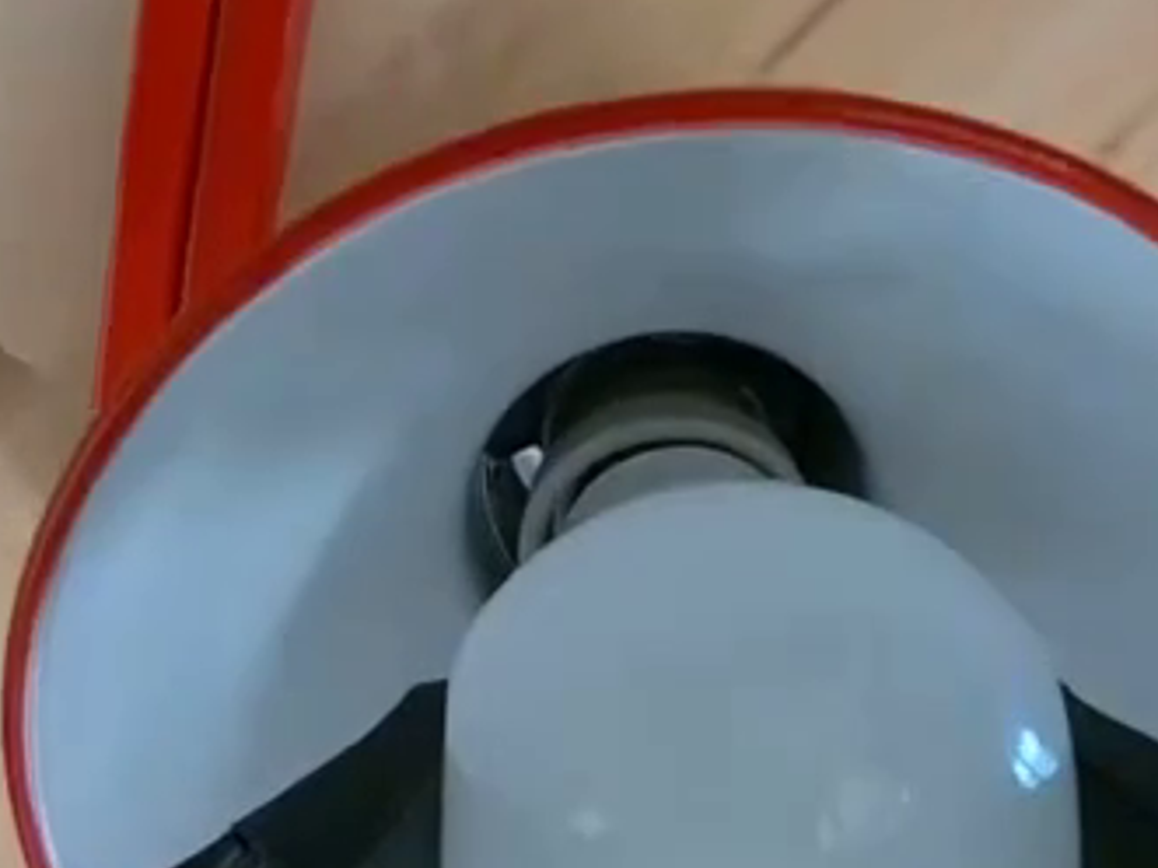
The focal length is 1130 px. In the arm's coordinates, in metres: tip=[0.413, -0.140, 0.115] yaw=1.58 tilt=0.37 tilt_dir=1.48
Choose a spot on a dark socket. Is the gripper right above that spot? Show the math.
Dark socket: pixel (673, 432)
Spot straight below the gripper: (747, 730)
Error right in the image: about 0.001 m
Error up in the image: about 0.024 m
Image right, in the arm's axes = (cos(yaw), sin(yaw)) = (cos(1.58), sin(1.58)) = (-0.009, 1.000)
Image up, in the arm's axes = (-sin(yaw), cos(yaw)) = (-1.000, -0.009)
Move = error right * image right + error up * image up = 0.001 * (-0.009, 1.000) + 0.024 * (-1.000, -0.009) = (-0.024, 0.001) m
Target = tip + move = (0.413, -0.140) + (-0.024, 0.001) = (0.389, -0.139) m
Length of the move = sqrt((-0.024)^2 + 0.001^2) = 0.024 m
Lined up (within 0.02 m)? 0.024 >= 0.02, so no
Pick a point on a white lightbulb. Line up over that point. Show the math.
White lightbulb: pixel (746, 778)
Spot straight below the gripper: (747, 730)
Error right in the image: about -0.010 m
Error up in the image: about 0.010 m (measured parallel to the ground, though from here the point appears below the landing spot)
Image right, in the arm's axes = (cos(yaw), sin(yaw)) = (cos(1.58), sin(1.58)) = (-0.009, 1.000)
Image up, in the arm's axes = (-sin(yaw), cos(yaw)) = (-1.000, -0.009)
Move = error right * image right + error up * image up = -0.010 * (-0.009, 1.000) + 0.010 * (-1.000, -0.009) = (-0.010, -0.010) m
Target = tip + move = (0.413, -0.140) + (-0.010, -0.010) = (0.403, -0.150) m
Length of the move = sqrt((-0.010)^2 + (-0.010)^2) = 0.014 m
Lined up to begin with (within 0.02 m)? 0.014 < 0.02, so yes
